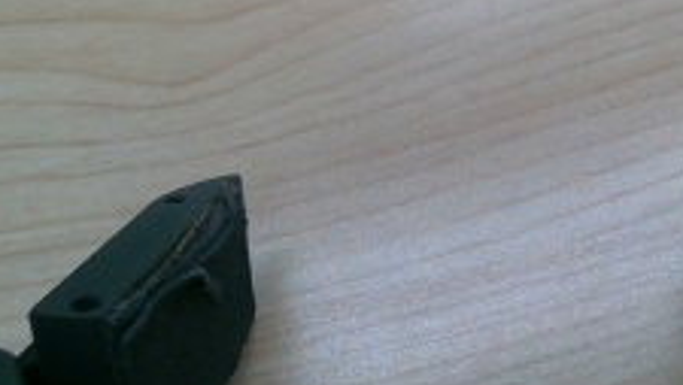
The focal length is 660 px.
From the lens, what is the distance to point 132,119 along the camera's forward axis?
0.407 ft

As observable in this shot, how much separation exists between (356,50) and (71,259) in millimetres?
61

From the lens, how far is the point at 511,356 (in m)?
0.095

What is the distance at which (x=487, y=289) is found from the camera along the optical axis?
10.0 cm

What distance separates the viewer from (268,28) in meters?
0.131

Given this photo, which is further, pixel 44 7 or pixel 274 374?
pixel 44 7

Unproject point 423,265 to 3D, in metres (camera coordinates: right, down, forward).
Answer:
(0.013, 0.012, 0.104)

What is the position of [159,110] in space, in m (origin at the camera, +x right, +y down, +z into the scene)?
(-0.032, -0.015, 0.124)

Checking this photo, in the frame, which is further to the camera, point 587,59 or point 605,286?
point 587,59

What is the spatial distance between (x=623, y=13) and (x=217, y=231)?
89mm

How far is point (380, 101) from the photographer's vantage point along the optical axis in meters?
0.119

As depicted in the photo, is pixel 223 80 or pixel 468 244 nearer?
pixel 468 244

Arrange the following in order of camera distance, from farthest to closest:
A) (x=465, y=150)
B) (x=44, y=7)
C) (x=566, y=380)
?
(x=44, y=7), (x=465, y=150), (x=566, y=380)

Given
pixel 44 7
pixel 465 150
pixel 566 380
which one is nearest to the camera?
pixel 566 380

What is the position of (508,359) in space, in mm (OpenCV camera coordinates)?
(25, 25, 95)

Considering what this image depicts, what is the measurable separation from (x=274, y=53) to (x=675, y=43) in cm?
7.6

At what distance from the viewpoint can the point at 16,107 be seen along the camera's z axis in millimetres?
129

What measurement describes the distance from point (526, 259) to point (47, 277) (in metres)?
0.076

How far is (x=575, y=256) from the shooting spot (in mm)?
101

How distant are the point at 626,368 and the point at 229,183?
0.062 m

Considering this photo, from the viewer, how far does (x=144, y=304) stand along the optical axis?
68 mm

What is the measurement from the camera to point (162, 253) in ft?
0.241
